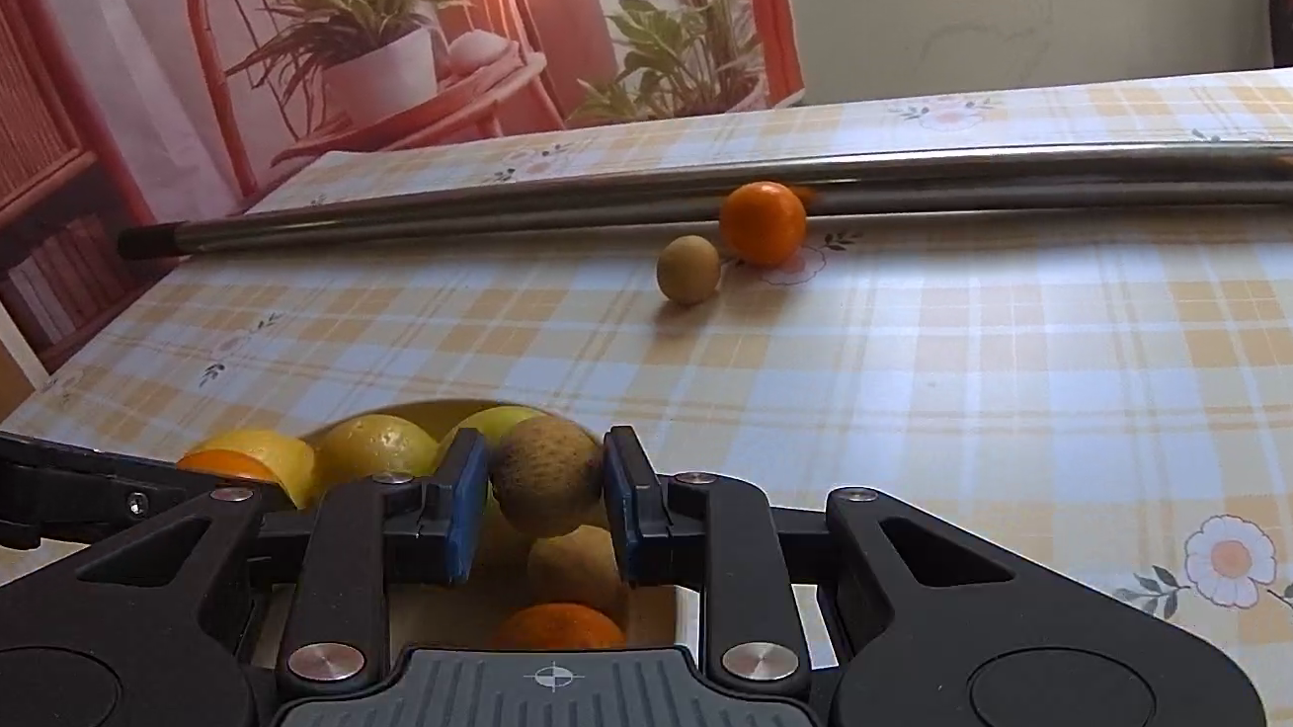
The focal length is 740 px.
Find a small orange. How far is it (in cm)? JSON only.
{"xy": [763, 217], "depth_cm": 29.6}
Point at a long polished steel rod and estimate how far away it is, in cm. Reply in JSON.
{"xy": [1048, 177], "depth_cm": 25.6}
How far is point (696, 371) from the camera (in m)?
0.27
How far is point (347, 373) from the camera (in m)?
0.35
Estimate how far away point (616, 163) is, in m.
0.46
